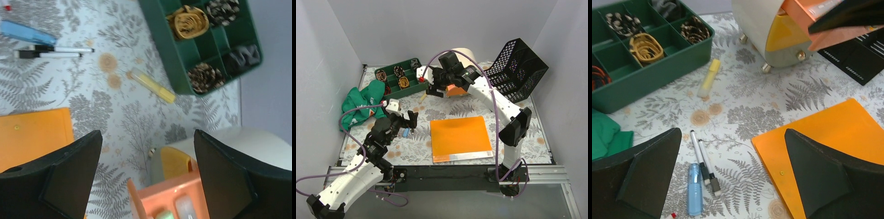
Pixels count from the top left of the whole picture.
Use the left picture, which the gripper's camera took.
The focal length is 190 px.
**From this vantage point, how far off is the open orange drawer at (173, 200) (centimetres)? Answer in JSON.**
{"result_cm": 25.9}

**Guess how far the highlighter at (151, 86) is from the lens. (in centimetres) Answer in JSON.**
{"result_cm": 42.8}

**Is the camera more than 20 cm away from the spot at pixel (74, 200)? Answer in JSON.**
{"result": false}

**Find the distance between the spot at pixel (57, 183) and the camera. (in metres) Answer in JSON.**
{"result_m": 0.077}

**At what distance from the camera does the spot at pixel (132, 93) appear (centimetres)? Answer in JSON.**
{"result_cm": 42.4}

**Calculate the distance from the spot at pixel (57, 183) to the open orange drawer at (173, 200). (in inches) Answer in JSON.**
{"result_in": 8.5}

